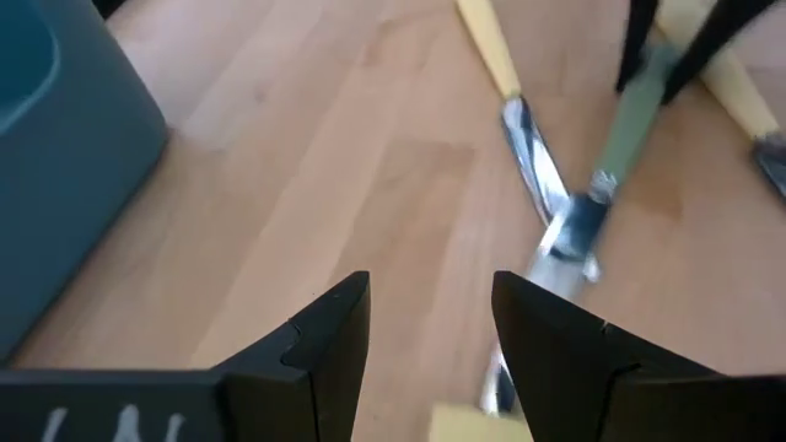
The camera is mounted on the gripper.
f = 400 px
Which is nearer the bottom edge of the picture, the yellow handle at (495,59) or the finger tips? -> The finger tips
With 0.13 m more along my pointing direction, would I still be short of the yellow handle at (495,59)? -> Yes
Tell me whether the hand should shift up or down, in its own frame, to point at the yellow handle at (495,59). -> Up
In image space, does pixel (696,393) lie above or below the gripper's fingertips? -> Below
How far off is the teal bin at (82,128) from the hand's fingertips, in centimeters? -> 18.4 cm
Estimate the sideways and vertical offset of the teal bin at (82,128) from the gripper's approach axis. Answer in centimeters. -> 15.6 cm left; 3.5 cm up
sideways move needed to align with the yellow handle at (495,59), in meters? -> 0.048 m right
